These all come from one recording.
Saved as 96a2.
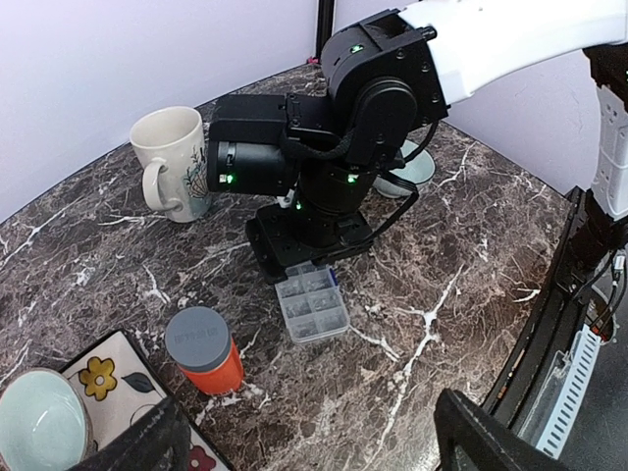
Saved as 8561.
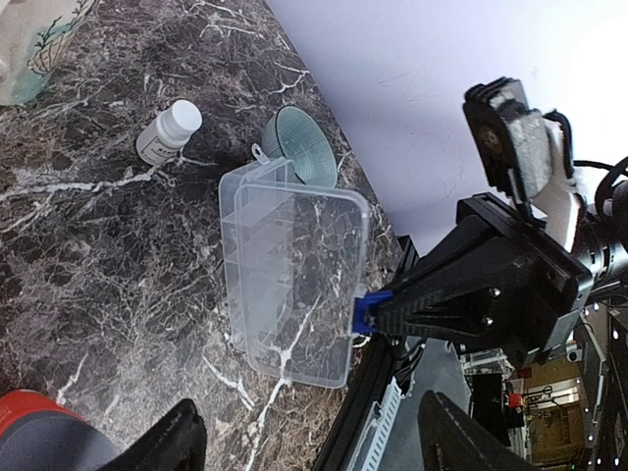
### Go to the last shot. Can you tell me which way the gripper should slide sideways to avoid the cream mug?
Right

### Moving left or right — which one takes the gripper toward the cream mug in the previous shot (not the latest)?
Left

